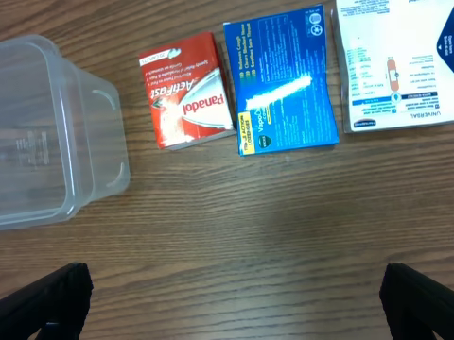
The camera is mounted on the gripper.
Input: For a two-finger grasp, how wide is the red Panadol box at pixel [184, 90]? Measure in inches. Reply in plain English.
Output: It's about 2.8 inches across.
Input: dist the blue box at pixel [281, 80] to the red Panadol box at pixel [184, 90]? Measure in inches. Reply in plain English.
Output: My estimate is 3.2 inches.
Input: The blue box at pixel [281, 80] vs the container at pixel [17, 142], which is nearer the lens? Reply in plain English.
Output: The blue box is closer.
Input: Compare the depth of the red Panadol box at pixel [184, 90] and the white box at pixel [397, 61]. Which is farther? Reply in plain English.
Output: The red Panadol box is the farther one.
